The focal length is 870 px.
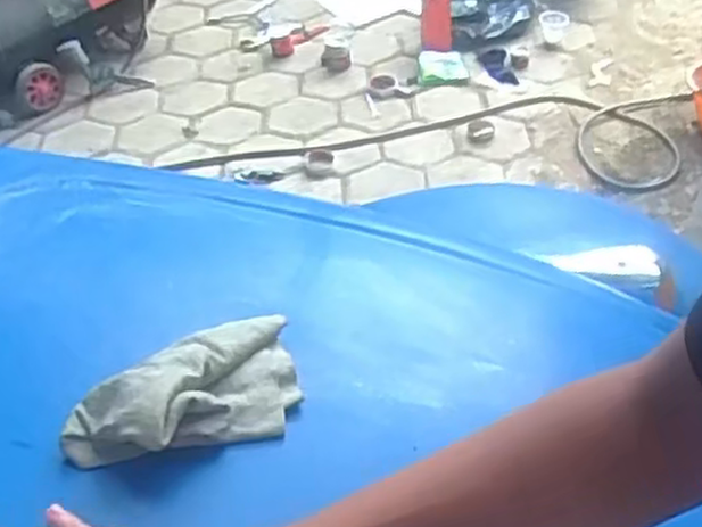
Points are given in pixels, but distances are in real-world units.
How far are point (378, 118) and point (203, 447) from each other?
1.845 m

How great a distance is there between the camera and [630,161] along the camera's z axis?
2127 mm

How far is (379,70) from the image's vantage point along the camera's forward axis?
99.99 inches

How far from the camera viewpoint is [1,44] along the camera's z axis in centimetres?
239.1

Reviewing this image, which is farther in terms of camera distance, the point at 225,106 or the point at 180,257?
the point at 225,106

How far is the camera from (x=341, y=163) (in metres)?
2.217

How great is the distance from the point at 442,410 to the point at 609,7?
2.281m

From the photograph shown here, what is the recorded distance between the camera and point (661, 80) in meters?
2.352

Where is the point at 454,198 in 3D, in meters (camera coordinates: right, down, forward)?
(0.126, -0.079, 1.051)

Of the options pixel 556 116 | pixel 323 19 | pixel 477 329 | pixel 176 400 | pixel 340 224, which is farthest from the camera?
pixel 323 19

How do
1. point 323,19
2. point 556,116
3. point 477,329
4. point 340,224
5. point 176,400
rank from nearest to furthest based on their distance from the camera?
point 176,400 < point 477,329 < point 340,224 < point 556,116 < point 323,19

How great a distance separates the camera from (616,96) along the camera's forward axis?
7.567 ft

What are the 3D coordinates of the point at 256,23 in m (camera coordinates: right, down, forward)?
(-0.294, -0.757, 2.785)

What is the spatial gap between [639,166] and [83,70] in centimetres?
155.8

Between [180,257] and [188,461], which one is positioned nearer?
[188,461]

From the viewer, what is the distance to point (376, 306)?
0.706 metres

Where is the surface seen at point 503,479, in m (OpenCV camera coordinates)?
(0.071, 0.101, 0.405)

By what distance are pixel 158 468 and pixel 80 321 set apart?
159 mm

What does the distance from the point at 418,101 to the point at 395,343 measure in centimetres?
176.0

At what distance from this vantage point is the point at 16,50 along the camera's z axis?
2418 mm

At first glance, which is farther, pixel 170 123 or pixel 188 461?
pixel 170 123

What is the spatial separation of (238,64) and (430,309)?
203.1cm

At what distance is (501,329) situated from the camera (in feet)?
2.309
